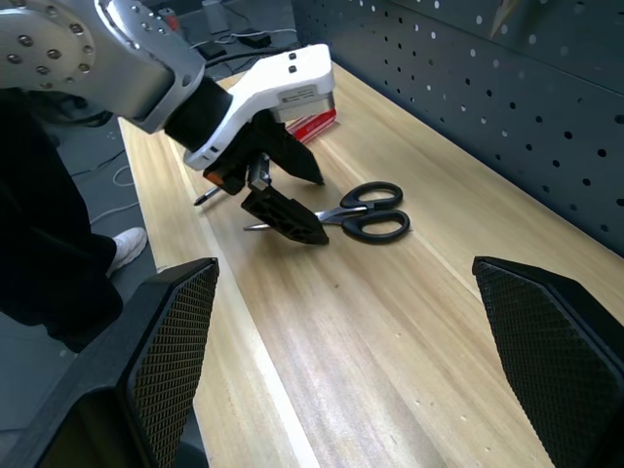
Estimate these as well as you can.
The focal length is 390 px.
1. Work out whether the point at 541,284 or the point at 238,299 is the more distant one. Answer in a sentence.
Of the point at 541,284 and the point at 238,299, the one sitting further away is the point at 238,299.
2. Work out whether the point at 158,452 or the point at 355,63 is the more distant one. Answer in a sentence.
Of the point at 158,452 and the point at 355,63, the one sitting further away is the point at 355,63.
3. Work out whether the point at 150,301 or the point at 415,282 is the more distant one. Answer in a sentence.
Of the point at 150,301 and the point at 415,282, the one sitting further away is the point at 415,282.
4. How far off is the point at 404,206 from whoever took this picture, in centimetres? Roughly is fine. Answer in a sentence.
From the lens, the point at 404,206 is about 31 cm away.
